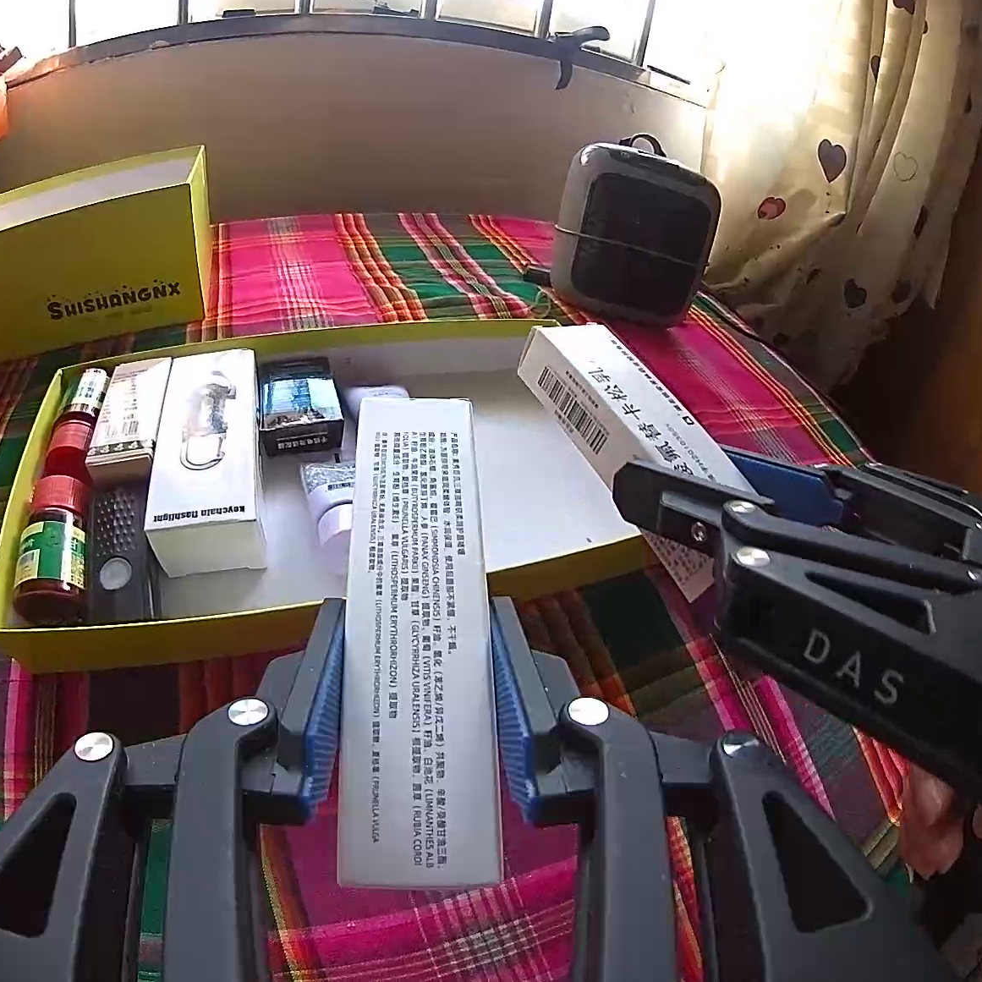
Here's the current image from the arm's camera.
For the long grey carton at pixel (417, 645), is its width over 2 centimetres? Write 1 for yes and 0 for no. 1
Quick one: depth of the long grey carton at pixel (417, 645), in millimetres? Around 104 millimetres.
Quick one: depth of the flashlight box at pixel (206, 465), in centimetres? Around 18.4 centimetres.
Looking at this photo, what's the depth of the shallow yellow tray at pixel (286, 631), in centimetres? Around 16.2 centimetres.
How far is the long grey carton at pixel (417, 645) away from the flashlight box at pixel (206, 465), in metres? Around 0.119 metres.
